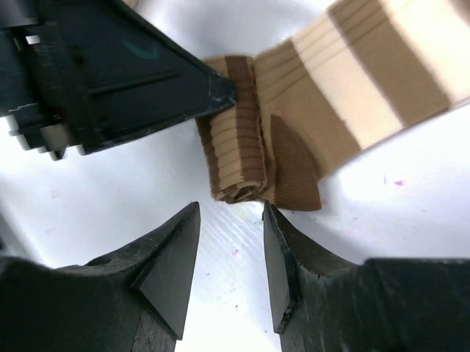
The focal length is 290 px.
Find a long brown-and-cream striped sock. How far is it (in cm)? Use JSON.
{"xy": [377, 66], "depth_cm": 14.5}
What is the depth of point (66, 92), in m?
0.109
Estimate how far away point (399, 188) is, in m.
0.146
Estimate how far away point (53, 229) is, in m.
0.298
